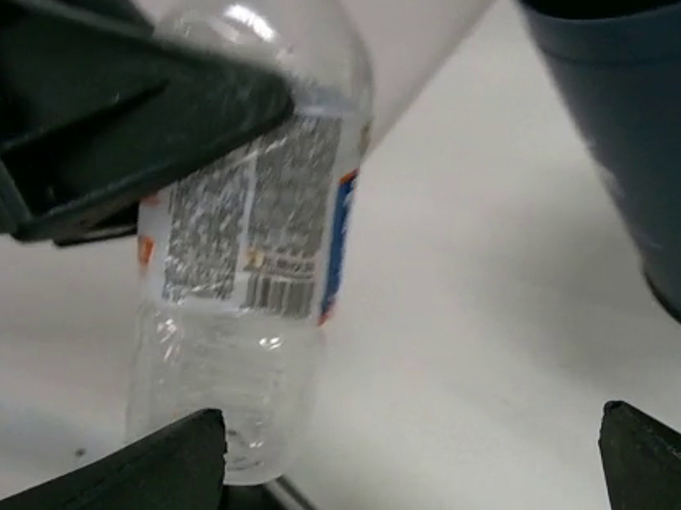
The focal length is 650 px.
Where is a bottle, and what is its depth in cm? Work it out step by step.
Position in the image: (241, 241)
Edges: (154, 198), (347, 218)
Apparent size = sqrt((347 - 154)**2 + (218 - 198)**2) = 194 px
True size ~ 5.7 cm
Distance from the camera = focal length * true size / apparent size = 650 * 5.7 / 194 = 19.1 cm
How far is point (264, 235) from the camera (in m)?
0.194
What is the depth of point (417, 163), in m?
0.790
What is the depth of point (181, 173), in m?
0.180
